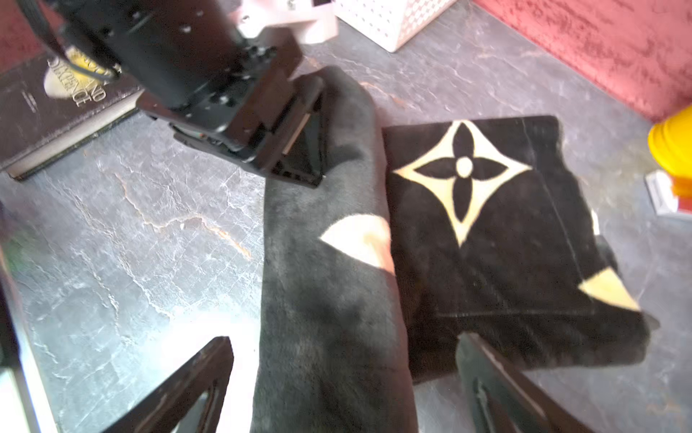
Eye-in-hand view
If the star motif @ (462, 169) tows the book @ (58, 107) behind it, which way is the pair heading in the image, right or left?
right

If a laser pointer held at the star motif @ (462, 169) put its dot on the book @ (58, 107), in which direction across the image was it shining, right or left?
left

